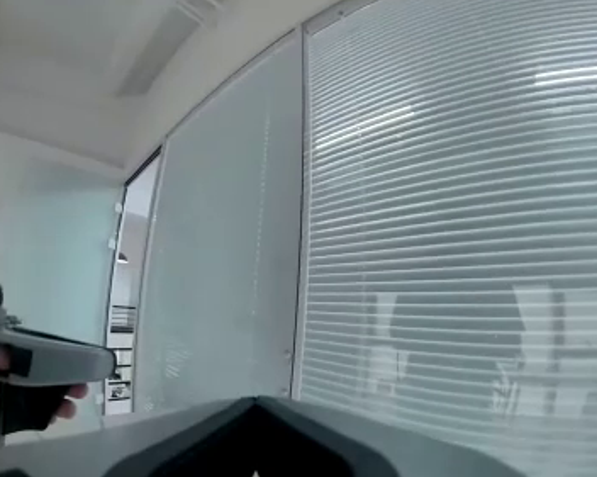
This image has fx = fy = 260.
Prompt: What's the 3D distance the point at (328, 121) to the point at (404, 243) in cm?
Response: 44.2 centimetres.

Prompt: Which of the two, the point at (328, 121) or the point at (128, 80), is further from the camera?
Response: The point at (128, 80).

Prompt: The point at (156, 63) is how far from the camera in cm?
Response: 214.3 centimetres.

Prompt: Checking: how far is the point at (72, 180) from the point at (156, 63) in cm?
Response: 142.4 centimetres.

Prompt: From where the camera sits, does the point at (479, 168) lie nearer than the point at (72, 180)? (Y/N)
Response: Y.

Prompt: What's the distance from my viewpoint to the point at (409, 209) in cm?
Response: 54.6 centimetres.

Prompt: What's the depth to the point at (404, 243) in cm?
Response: 53.4 centimetres.

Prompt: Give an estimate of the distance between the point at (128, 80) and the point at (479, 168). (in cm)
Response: 317.9 centimetres.

